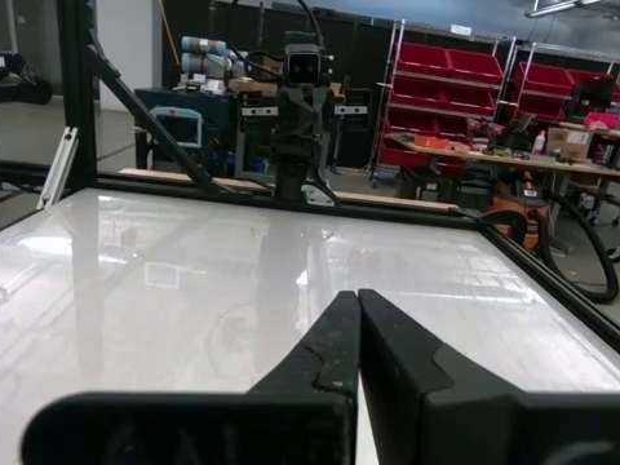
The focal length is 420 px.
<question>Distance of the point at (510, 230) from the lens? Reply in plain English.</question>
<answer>The distance from the camera to the point at (510, 230) is 78.3 cm.</answer>
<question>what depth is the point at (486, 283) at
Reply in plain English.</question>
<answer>In this image, the depth of the point at (486, 283) is roughly 56.3 cm.</answer>
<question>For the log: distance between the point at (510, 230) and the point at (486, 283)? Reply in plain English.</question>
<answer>The point at (510, 230) and the point at (486, 283) sit about 27.0 cm from each other.</answer>
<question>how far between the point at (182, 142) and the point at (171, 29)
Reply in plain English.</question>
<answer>Measured in 3D, the distance from the point at (182, 142) to the point at (171, 29) is 142.8 cm.</answer>
